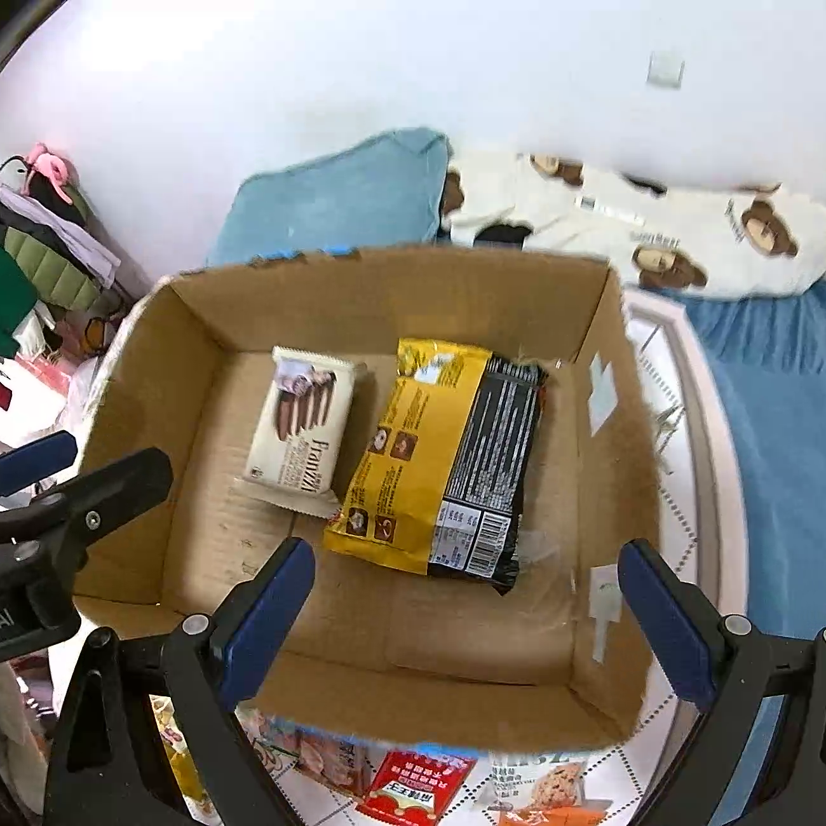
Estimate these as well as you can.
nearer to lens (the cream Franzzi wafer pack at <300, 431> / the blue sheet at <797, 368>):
cream Franzzi wafer pack
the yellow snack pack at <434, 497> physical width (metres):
0.09
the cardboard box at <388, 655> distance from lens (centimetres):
21
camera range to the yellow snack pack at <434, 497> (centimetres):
22
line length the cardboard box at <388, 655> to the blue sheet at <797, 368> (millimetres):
881
